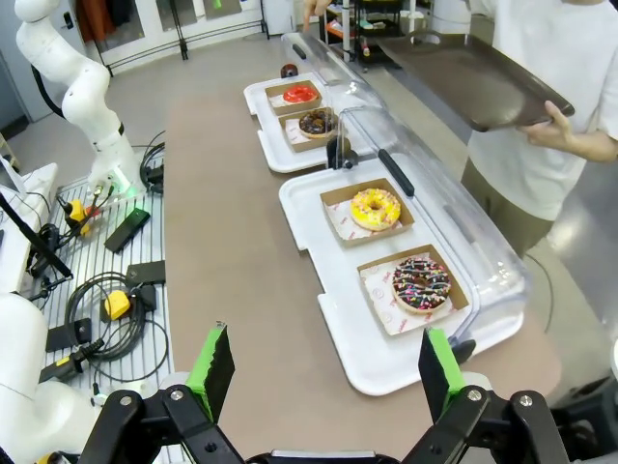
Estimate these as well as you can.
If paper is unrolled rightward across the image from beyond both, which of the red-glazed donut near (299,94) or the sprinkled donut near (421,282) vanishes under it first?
The red-glazed donut.

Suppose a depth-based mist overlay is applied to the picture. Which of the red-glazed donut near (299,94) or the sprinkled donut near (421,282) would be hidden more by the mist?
The red-glazed donut.

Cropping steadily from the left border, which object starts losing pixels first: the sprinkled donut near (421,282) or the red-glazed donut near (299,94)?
The red-glazed donut.

